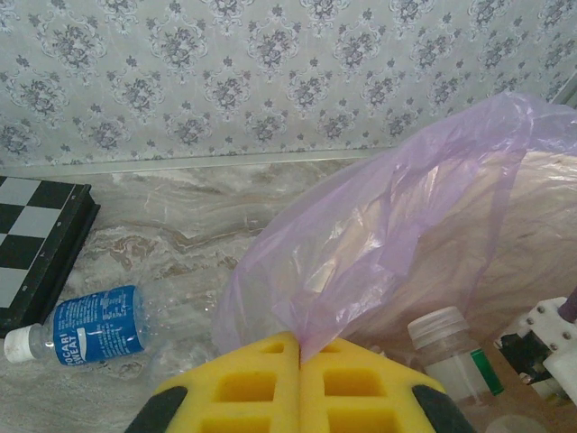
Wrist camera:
From where this photo was taken, how far away is the chequered board @ (36, 244), in millimeters? -> 378
Find the depth of the purple bag @ (379, 225). Report lengths in millimeters. -> 86
Give me the range from the camera to the blue-label bottle @ (95, 327). Report lengths in millimeters. -> 316
distance camera pixel (64, 342)
Report lengths in millimeters. -> 309
Tell me the distance from the viewpoint to pixel (551, 95). Report lengths in millimeters. -> 630
How much larger is the depth of pixel (323, 167) than that of pixel (105, 62), in millimeters? -> 145
Find the real distance, not the image one, between the chequered board @ (36, 244) and the purple bag @ (379, 225). Report lengths in millimeters. -> 419
